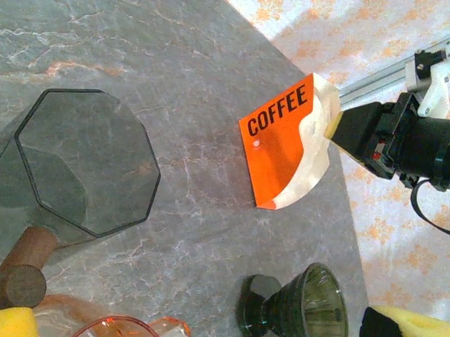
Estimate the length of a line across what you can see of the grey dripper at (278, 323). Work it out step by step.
True size ≈ 12.1 cm
Edges: (242, 331), (345, 311)
Apparent size = √((345 − 242)² + (331 − 311)²) = 105 px
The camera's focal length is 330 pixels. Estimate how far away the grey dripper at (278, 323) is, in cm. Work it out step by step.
Distance from the camera = focal length × true size / apparent size = 330 × 12.1 / 105 = 38.0 cm
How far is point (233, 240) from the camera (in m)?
0.395
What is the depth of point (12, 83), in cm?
25.0
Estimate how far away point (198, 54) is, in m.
0.441
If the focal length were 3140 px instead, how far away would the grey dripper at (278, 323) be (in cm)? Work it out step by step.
Distance from the camera = focal length × true size / apparent size = 3140 × 12.1 / 105 = 361.8 cm
